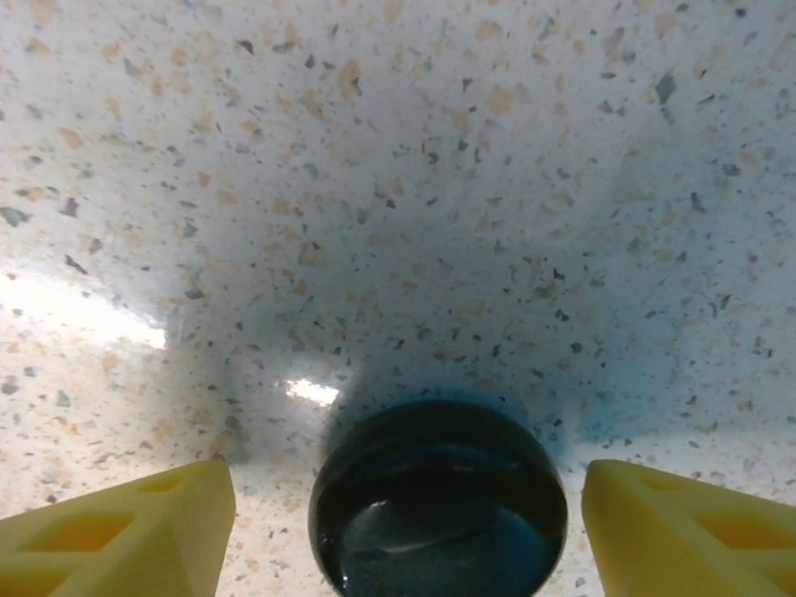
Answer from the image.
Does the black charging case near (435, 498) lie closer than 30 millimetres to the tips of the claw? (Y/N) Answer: Y
